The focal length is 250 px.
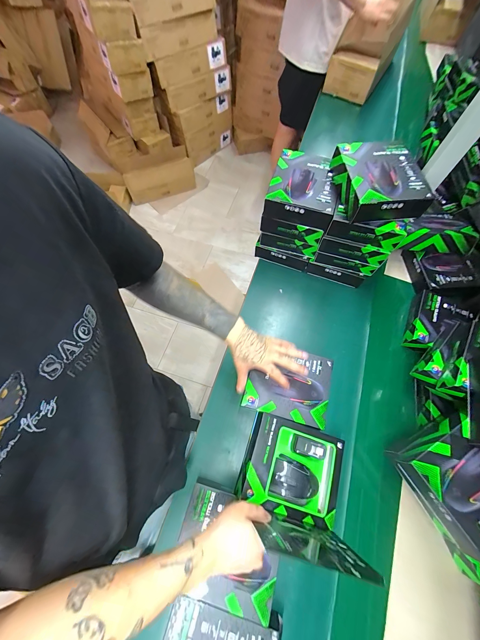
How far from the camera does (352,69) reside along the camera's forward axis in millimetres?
955

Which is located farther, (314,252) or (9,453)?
(314,252)

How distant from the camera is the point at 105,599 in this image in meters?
0.26

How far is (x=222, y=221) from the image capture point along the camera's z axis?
1.81 m

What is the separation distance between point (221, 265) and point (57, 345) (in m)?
1.41

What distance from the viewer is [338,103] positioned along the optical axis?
107.4 centimetres

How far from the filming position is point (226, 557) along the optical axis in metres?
0.32

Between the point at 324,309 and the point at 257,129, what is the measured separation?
5.519ft

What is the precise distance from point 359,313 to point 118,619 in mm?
681

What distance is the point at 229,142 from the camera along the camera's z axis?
190.9cm

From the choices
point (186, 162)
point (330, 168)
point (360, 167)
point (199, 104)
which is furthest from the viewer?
point (186, 162)

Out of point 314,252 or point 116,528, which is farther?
point 314,252

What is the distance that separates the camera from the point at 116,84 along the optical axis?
1338 mm

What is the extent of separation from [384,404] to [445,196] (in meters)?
0.67

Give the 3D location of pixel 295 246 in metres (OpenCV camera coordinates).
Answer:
(0.149, -0.196, 0.667)

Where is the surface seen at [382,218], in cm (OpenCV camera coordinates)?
(30.4, -21.8, 53.0)

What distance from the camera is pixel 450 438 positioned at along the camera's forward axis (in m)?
0.43

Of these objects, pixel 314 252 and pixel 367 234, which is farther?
pixel 314 252

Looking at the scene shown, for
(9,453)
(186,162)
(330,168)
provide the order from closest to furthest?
(9,453)
(330,168)
(186,162)

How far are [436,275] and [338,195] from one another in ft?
1.19

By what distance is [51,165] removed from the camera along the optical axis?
20.3 cm

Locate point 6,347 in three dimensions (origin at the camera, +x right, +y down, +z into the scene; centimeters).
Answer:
(-15.8, 1.8, 16.8)

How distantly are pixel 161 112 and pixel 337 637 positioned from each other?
7.683 feet
